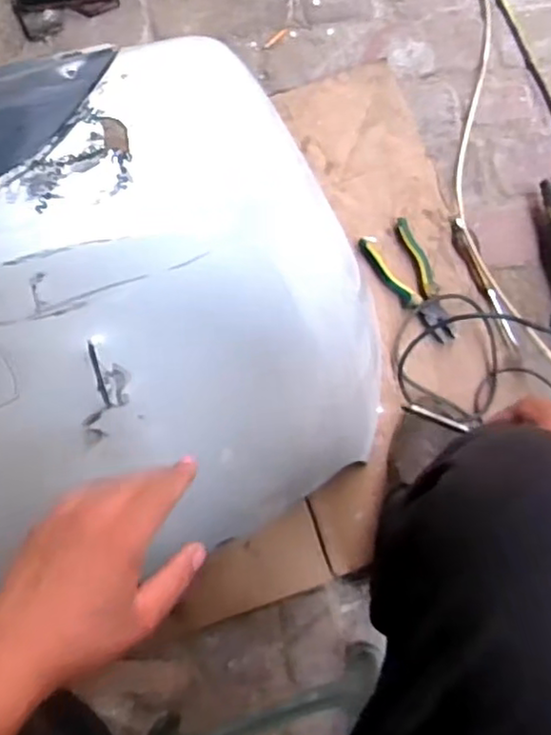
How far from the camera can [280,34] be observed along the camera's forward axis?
1.04m

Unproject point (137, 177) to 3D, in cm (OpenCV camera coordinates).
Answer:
(-10.8, -15.1, 49.8)

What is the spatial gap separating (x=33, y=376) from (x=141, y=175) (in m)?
0.19

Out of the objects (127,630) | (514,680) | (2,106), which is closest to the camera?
(514,680)

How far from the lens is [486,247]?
984mm

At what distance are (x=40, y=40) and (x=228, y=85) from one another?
619 mm

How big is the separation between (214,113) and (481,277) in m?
0.54

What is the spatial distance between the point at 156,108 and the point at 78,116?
6.5cm

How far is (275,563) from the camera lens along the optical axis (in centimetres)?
90.7

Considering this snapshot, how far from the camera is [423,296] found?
0.95m

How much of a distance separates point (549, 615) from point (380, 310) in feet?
2.16

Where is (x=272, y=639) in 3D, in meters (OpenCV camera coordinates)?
(-0.005, 0.350, 0.896)

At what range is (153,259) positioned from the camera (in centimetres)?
52.3

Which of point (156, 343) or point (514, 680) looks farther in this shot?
point (156, 343)

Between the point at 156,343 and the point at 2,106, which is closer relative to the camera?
the point at 2,106

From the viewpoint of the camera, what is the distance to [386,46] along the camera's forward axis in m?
1.04

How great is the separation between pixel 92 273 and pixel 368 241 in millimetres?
543

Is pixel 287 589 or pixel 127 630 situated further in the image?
pixel 287 589

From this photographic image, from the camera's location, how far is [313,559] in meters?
0.91

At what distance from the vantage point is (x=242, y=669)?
2.947 ft

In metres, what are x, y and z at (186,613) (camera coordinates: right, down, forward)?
(-0.119, 0.318, 0.897)

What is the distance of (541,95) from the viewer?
3.372 feet

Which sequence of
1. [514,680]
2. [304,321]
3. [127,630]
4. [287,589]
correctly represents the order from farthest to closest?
[287,589]
[304,321]
[127,630]
[514,680]
